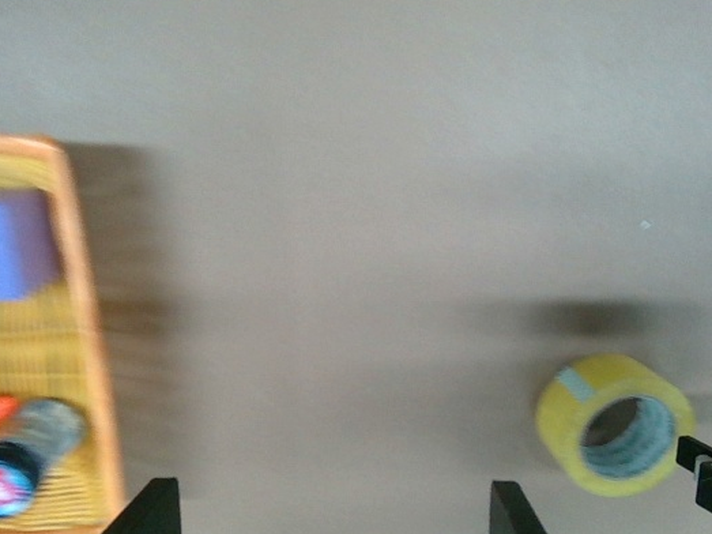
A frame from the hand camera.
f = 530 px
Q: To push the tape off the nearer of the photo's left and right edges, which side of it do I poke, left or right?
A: Left
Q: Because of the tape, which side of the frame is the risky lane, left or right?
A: Right
